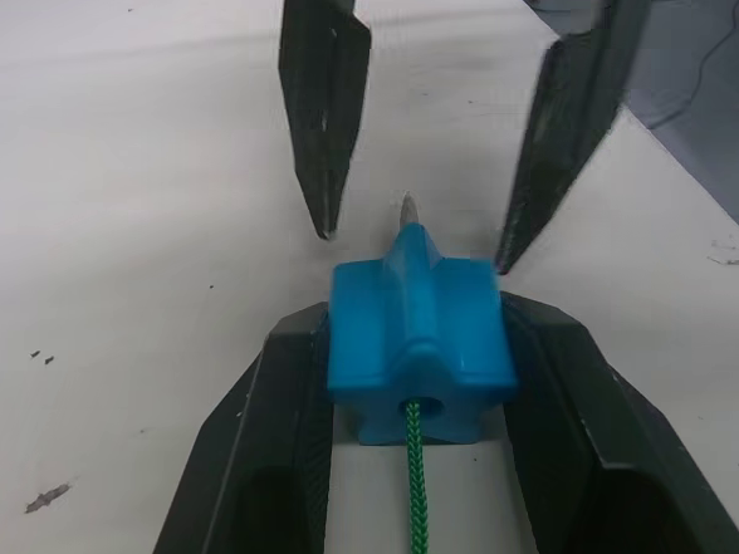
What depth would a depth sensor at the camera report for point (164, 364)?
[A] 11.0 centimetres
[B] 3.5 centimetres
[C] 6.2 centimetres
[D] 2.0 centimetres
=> [A]
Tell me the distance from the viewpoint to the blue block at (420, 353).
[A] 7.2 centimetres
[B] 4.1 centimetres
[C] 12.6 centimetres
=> [A]
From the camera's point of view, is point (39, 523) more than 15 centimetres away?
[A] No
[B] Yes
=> [A]
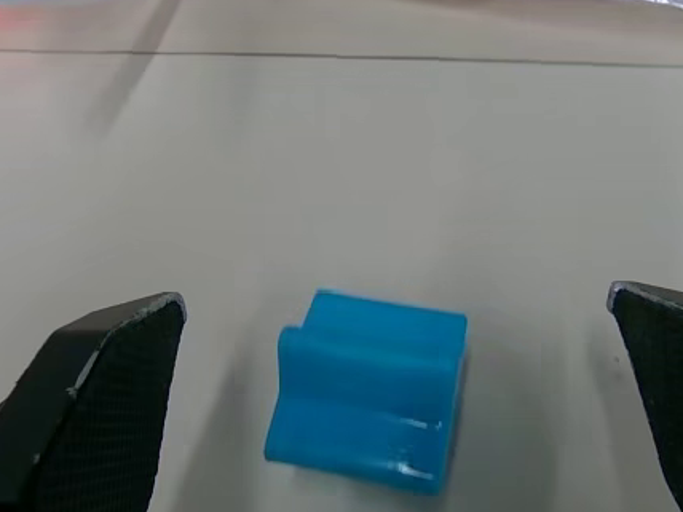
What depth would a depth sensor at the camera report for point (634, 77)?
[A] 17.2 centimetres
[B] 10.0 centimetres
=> [A]
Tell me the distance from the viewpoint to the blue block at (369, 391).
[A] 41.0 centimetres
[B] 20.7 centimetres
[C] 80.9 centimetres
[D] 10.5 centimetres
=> [D]
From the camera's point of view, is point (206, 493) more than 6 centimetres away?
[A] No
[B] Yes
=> [B]
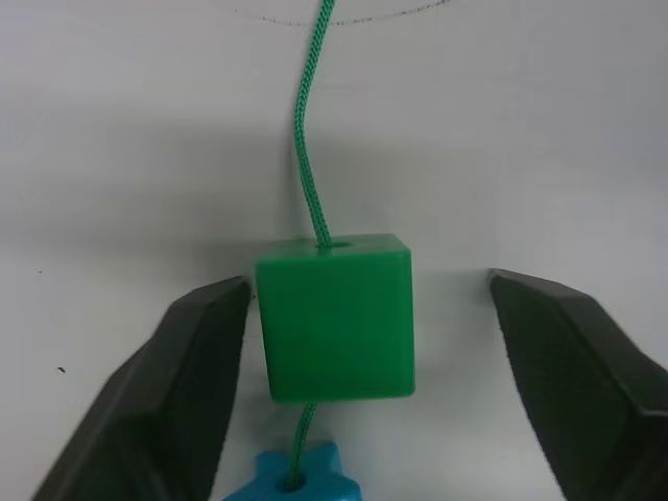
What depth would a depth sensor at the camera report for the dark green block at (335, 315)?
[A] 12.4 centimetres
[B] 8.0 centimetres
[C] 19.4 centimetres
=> [B]
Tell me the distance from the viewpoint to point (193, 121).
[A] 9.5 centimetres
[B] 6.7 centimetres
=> [A]
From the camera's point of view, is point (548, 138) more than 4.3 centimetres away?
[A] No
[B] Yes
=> [B]
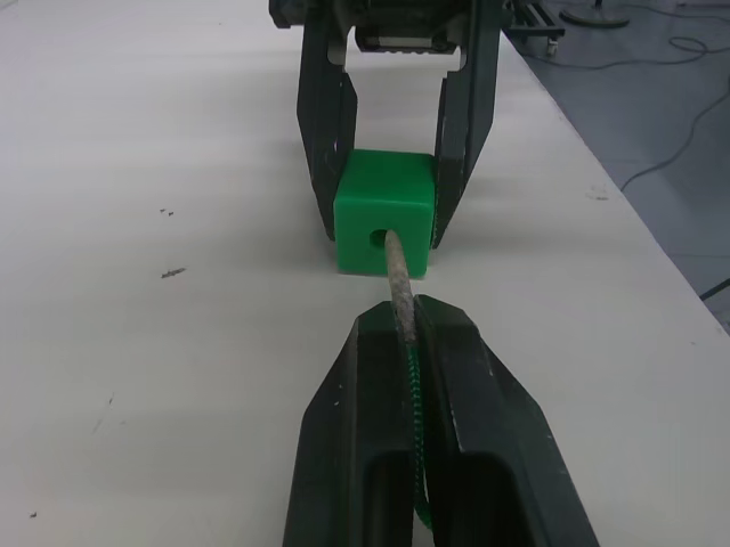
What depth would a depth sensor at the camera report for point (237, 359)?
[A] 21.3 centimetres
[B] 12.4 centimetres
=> [B]
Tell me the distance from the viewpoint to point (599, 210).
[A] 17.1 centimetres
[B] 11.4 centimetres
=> [A]
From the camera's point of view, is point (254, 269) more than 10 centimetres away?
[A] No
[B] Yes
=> [B]
